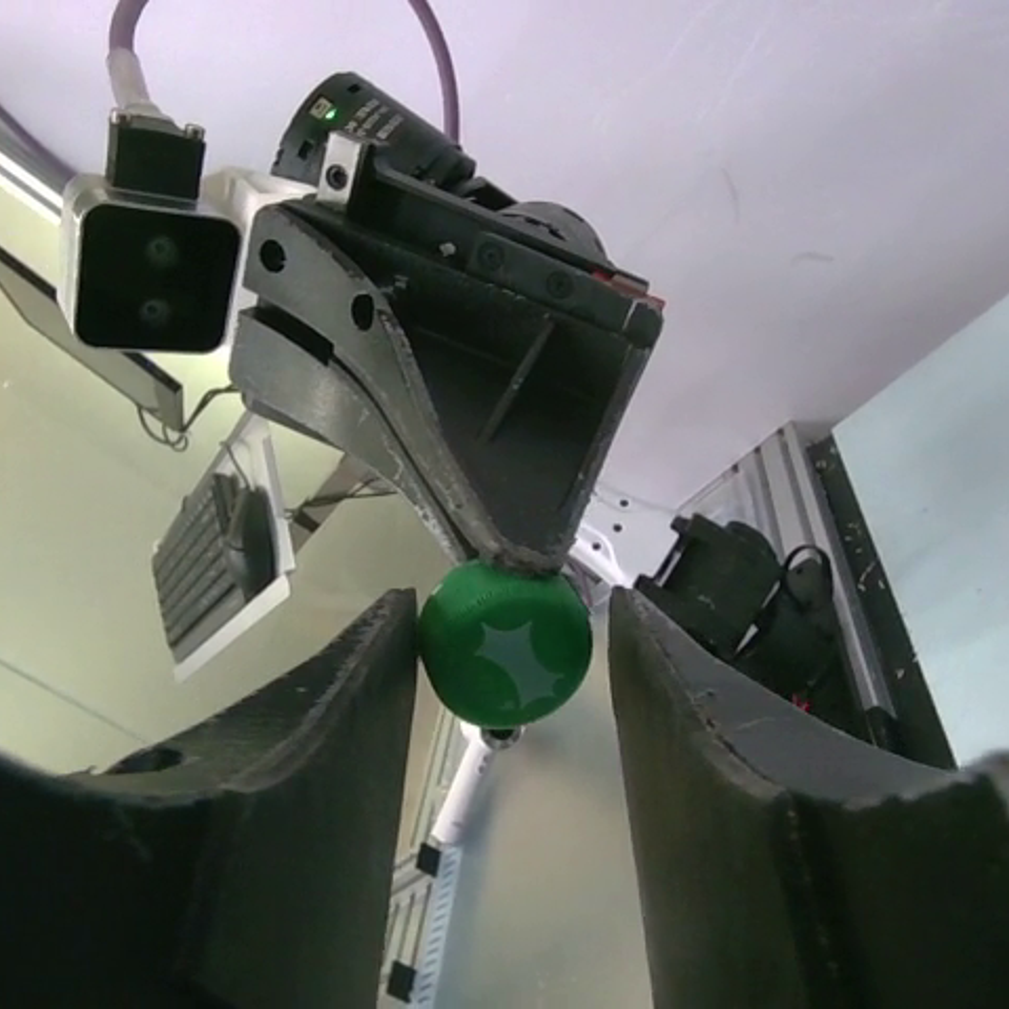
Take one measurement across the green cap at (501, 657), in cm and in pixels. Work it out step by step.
Physical span ≈ 2.8 cm
Edge pixels: (490, 728), (515, 575)
Apparent span = √((515 - 490)² + (728 - 575)²) = 155 px
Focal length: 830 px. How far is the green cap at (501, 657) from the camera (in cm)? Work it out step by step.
Distance from the camera = focal length · physical span / apparent span = 830 · 2.8 / 155 = 15.0 cm
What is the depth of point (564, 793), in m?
0.752
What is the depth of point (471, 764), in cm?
85.7
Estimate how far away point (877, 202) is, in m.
0.690
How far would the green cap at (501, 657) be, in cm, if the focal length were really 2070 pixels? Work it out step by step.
Distance from the camera = focal length · physical span / apparent span = 2070 · 2.8 / 155 = 37.4 cm
